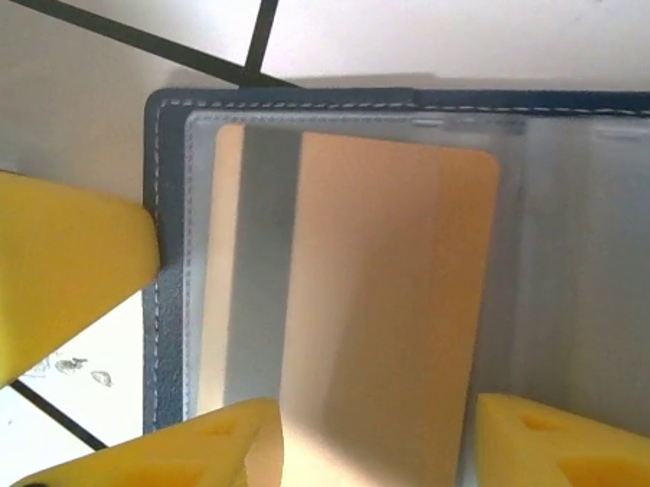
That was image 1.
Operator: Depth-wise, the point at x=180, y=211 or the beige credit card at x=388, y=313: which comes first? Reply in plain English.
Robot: Pretty sure it's the beige credit card at x=388, y=313.
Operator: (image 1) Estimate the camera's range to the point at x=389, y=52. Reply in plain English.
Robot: 3.9 inches or so.
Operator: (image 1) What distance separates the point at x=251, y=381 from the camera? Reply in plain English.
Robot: Close to 4.5 inches.
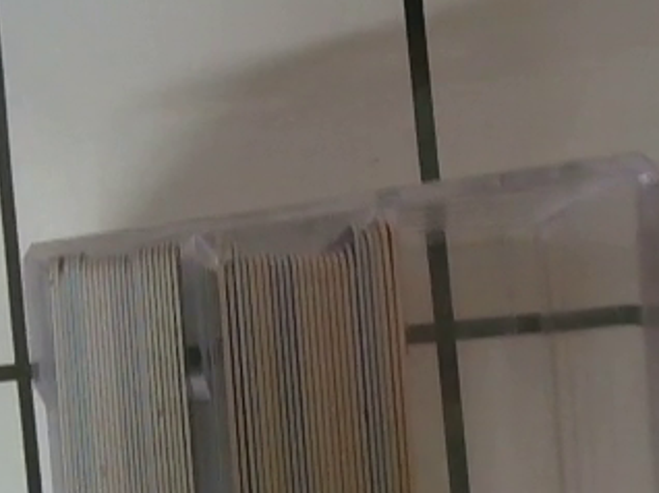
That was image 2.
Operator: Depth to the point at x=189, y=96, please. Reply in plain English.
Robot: Around 7.3 inches.
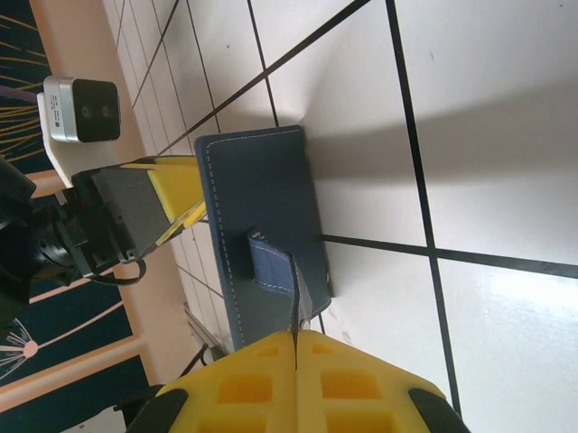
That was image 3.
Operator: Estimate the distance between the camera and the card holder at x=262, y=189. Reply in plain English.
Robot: That's 6.9 inches.
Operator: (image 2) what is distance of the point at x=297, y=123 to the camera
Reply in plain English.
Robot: 6.9 inches from the camera.
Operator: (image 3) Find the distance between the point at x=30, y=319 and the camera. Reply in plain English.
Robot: About 24.9 inches from the camera.
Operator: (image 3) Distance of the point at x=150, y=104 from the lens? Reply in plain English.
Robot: That's 19.8 inches.
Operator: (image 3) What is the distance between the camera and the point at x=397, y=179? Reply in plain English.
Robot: Somewhere near 5.7 inches.
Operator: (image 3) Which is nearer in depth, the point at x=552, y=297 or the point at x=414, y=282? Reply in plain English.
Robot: The point at x=552, y=297 is nearer the lens.
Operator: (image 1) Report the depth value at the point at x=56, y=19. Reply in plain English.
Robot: It's 5.4 inches away.
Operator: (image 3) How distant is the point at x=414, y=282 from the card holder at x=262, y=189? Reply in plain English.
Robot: It's about 3.2 inches.
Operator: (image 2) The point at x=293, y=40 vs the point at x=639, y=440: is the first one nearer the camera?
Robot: No.
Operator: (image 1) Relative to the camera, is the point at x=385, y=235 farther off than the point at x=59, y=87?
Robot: No.
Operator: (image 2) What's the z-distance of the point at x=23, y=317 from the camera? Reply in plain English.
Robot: Roughly 7.6 inches.
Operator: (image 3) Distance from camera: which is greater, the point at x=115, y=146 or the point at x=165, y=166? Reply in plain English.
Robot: The point at x=115, y=146 is farther.
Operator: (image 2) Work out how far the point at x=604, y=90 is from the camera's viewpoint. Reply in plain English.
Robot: Around 6.3 inches.
